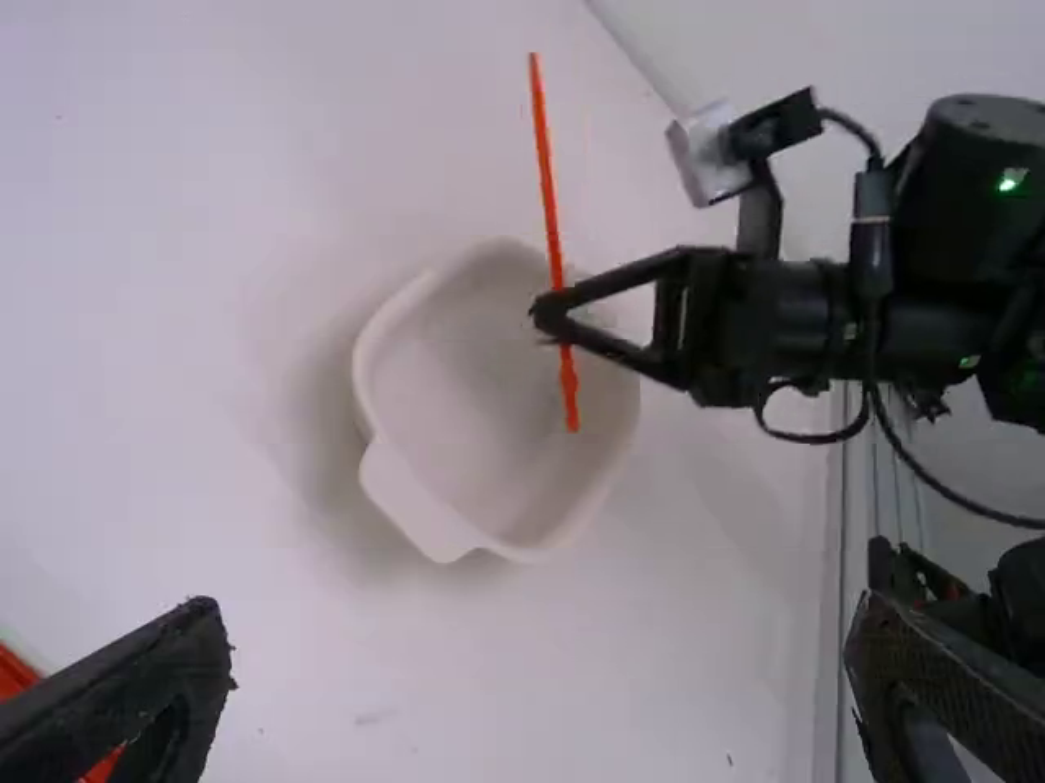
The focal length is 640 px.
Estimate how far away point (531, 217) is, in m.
0.49
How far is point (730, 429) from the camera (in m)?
0.55
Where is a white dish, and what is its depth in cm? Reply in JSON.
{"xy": [474, 464], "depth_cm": 34.2}
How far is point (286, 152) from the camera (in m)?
0.36
